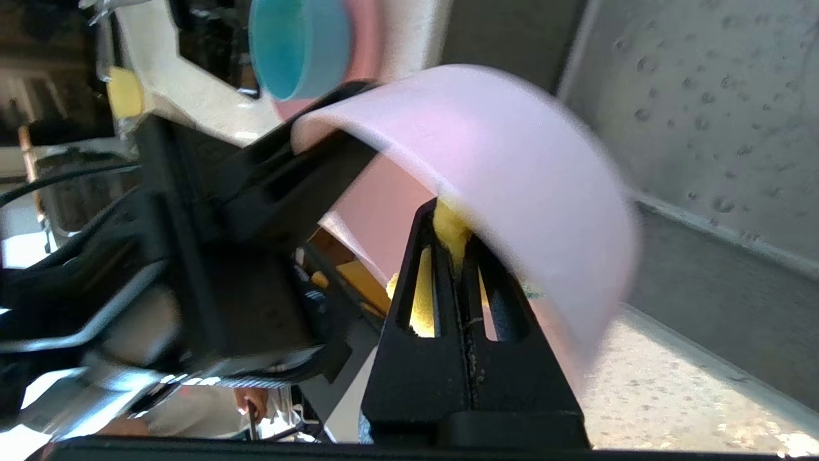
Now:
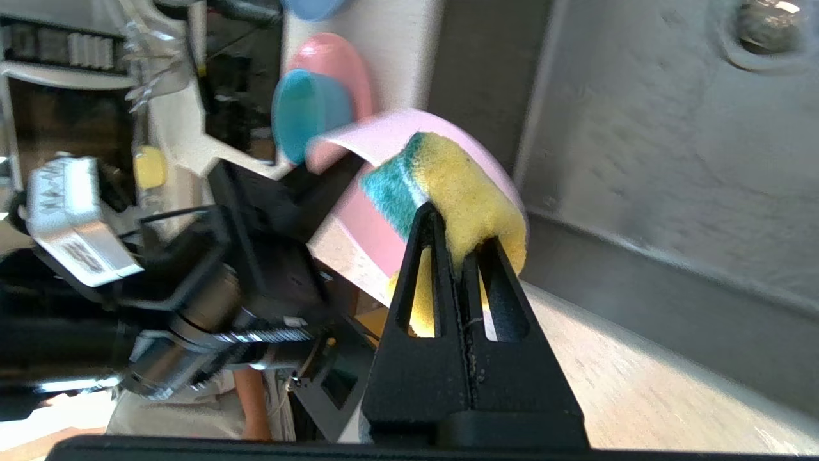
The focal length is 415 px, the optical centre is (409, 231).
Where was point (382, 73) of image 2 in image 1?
out of view
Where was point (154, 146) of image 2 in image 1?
[128, 68]
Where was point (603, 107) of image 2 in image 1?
[677, 40]
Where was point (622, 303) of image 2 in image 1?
[696, 310]
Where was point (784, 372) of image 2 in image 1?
out of view
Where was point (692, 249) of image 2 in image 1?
[772, 232]
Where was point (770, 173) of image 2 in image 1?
out of view
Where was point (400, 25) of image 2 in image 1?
out of view
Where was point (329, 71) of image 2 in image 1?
out of view
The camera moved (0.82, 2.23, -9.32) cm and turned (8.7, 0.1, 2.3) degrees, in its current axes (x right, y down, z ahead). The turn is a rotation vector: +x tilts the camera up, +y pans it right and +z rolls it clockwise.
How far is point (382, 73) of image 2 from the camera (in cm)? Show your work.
Match in image 1: out of view, so can't triangulate
Depth: about 46.3 cm
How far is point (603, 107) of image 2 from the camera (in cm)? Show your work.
Match in image 1: (677, 40)
Lens distortion: small
Without the rotation = (677, 40) rotated by (-8.7, -0.1, -2.3) degrees = (655, 102)
Parallax in x = 655 - 603 = 52 px
Pixels from centre = 655 - 409 = 246 px
Depth = (focal length * move right - pixels from centre * move ahead) / parallax = (415 * 0.82 - 246 * (-9.32)) / 52 = (340.3 - (-2292.72)) / 52 = 2633.02 / 52 = 50.6 cm
